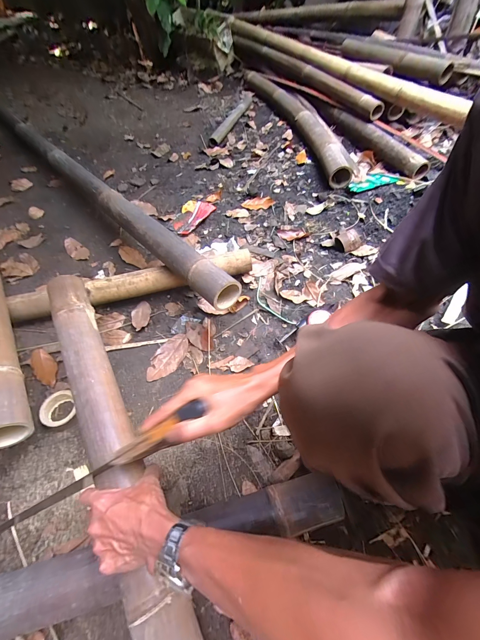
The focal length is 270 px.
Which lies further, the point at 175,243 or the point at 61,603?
the point at 175,243

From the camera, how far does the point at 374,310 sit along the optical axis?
34.7cm

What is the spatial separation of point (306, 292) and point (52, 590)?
0.692 m

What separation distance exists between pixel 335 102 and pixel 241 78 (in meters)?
0.790

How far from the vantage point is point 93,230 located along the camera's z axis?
887 millimetres

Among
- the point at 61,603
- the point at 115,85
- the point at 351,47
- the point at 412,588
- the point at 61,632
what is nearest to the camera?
the point at 412,588

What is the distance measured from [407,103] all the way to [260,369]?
118.7cm

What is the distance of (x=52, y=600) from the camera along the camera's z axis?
1.142ft

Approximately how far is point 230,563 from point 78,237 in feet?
3.112

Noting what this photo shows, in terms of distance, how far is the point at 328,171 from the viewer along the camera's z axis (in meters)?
0.958

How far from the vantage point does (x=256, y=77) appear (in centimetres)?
149.7

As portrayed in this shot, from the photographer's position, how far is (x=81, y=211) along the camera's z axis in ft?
3.182

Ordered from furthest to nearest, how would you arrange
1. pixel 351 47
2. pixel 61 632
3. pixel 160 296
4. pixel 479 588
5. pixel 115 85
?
1. pixel 115 85
2. pixel 351 47
3. pixel 160 296
4. pixel 61 632
5. pixel 479 588

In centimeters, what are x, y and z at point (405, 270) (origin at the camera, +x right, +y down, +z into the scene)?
(17.9, -5.4, 29.3)

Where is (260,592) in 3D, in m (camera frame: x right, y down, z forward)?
(0.015, 0.200, 0.199)

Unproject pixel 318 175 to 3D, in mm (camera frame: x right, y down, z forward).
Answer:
(295, -542, 1017)

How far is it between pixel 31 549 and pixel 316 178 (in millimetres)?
1242

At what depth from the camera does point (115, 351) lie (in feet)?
2.125

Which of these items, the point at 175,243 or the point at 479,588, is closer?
the point at 479,588

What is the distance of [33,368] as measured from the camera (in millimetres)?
602

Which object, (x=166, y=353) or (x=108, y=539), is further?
(x=166, y=353)

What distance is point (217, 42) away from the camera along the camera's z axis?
1645 mm

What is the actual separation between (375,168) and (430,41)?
745 millimetres
